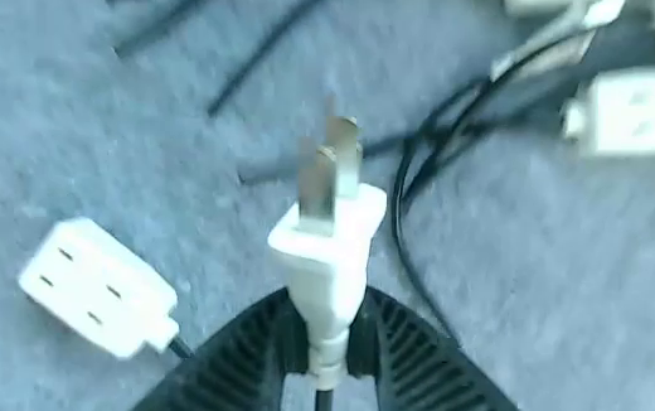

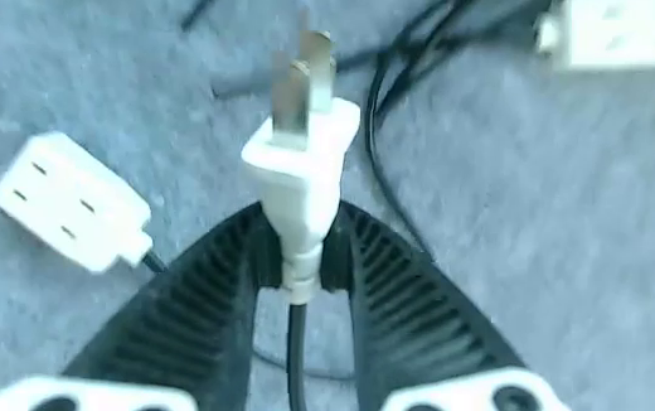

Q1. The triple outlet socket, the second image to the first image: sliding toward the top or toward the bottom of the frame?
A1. toward the bottom

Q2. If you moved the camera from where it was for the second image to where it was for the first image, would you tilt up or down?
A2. up

